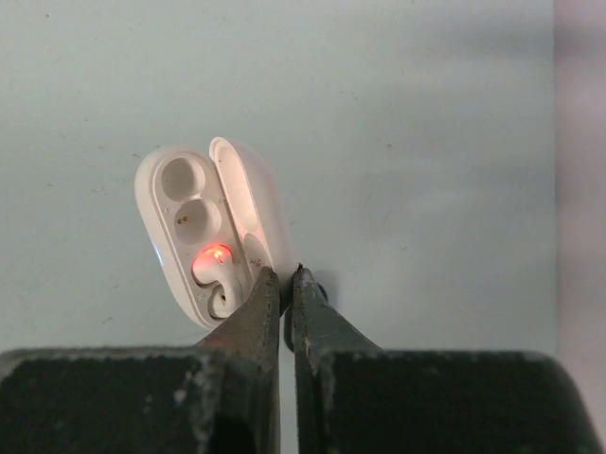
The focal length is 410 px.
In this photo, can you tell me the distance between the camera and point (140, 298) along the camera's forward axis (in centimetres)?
31.5

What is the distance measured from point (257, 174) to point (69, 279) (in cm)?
23.3

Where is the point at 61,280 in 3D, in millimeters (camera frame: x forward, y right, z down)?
(291, -178, 39)

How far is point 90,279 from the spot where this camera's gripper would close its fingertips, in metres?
0.22

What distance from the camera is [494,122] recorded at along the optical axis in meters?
0.46

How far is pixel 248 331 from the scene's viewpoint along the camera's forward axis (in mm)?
86

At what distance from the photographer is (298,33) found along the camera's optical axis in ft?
1.17

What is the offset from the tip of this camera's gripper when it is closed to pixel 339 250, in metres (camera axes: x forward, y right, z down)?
(0.238, 0.040, 0.004)

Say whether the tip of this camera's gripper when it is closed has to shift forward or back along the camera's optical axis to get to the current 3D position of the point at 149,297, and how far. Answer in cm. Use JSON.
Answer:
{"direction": "forward", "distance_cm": 16.8}

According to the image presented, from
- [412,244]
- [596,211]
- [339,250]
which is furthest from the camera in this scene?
[596,211]

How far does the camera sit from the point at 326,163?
376 millimetres

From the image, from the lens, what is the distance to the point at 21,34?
270 mm

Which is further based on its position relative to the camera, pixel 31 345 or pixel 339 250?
pixel 339 250

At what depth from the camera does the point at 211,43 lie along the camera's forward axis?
1.066 feet

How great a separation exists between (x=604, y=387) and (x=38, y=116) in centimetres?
64.9

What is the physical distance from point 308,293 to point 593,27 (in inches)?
20.89

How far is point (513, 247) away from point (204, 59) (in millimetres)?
399

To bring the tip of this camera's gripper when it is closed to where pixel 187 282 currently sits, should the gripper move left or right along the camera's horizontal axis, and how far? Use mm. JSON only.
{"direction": "left", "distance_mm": 33}

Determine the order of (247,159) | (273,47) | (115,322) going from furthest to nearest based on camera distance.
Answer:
(273,47) → (115,322) → (247,159)

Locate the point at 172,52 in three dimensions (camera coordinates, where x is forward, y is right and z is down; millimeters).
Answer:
(313, -102, -136)

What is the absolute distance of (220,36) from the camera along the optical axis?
328mm

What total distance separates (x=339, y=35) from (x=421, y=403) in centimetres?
39.0

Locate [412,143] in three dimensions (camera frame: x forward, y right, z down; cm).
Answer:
(41.5, 11.0, -8.5)

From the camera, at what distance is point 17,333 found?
281mm

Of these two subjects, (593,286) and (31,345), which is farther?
(593,286)

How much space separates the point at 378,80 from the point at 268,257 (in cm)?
31.2
